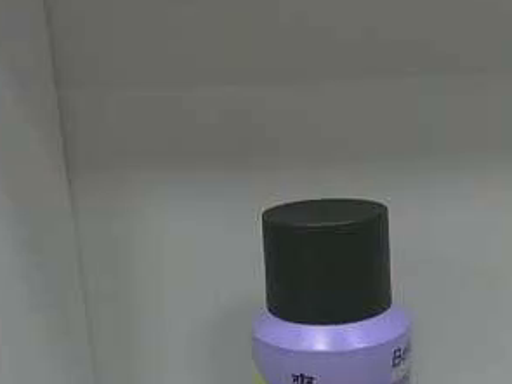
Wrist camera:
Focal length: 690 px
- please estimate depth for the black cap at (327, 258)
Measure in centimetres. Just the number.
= 17.0
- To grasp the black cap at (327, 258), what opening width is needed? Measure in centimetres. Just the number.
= 3.2
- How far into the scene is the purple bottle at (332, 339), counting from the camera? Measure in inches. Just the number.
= 6.8
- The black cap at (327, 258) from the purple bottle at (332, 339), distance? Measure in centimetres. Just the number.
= 2.1
